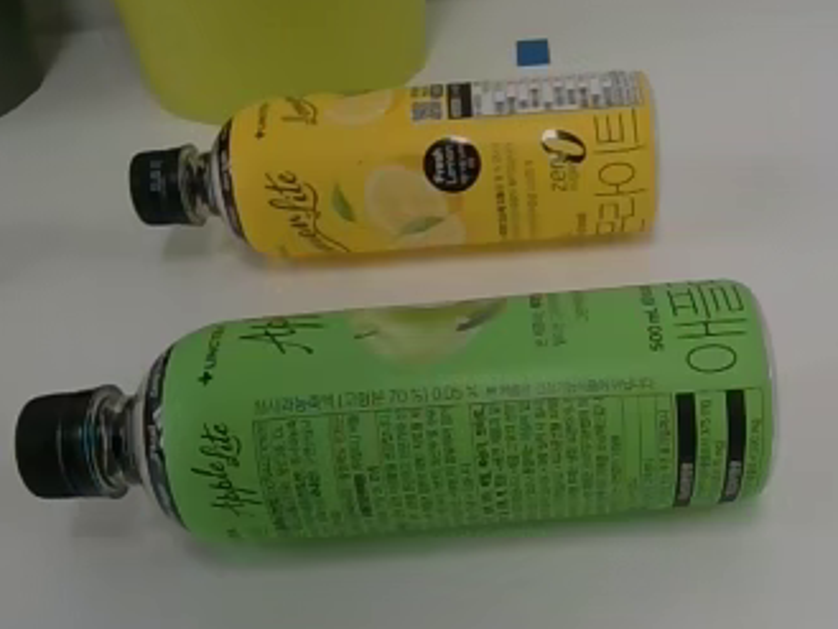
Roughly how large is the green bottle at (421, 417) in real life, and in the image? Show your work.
Real size ≈ 20.3 cm
Edges: (16, 452), (772, 388)
Apparent size = √((772 - 16)² + (452 - 388)²) = 759 px
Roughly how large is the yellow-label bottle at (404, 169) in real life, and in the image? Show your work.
Real size ≈ 20.3 cm
Edges: (133, 190), (656, 150)
Apparent size = √((656 - 133)² + (190 - 150)²) = 525 px
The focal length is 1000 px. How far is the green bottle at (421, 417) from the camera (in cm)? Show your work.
Depth = focal length · real size / apparent size = 1000 · 20.3 / 759 = 26.7 cm
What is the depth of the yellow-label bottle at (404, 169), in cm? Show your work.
Depth = focal length · real size / apparent size = 1000 · 20.3 / 525 = 38.7 cm
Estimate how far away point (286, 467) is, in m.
0.254
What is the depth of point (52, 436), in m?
0.271
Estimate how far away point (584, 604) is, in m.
0.271
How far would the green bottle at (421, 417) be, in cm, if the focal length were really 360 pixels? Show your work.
Depth = focal length · real size / apparent size = 360 · 20.3 / 759 = 9.6 cm
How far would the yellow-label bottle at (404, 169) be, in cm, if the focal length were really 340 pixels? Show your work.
Depth = focal length · real size / apparent size = 340 · 20.3 / 525 = 13.1 cm
